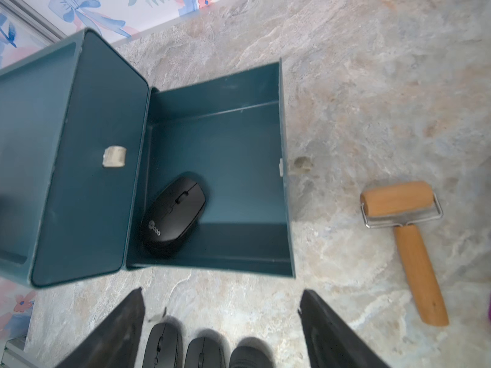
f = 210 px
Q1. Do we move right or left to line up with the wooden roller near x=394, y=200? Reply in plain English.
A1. In this image, the wooden roller near x=394, y=200 sits on the gripper's right.

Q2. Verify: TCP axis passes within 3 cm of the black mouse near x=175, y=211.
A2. Nope.

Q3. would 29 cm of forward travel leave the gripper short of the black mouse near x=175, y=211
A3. Nope.

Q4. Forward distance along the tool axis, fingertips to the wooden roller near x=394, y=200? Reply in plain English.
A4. Counting only the direction the gripper points, the wooden roller near x=394, y=200 is ahead of the jaw tips by 13.6 cm.

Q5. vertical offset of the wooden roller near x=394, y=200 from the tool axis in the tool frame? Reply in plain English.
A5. The up/down offset of the wooden roller near x=394, y=200 from the tool axis, in the gripper frame, is 2.9 cm down.

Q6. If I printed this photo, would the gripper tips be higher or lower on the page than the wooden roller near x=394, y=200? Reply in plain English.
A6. The gripper tips are lower in the photo.

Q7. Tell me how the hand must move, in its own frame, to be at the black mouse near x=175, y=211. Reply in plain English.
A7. The TCP reaches the black mouse near x=175, y=211 after a tool-frame translation of 6.2 cm left, 4.5 cm down and 13.7 cm forward.

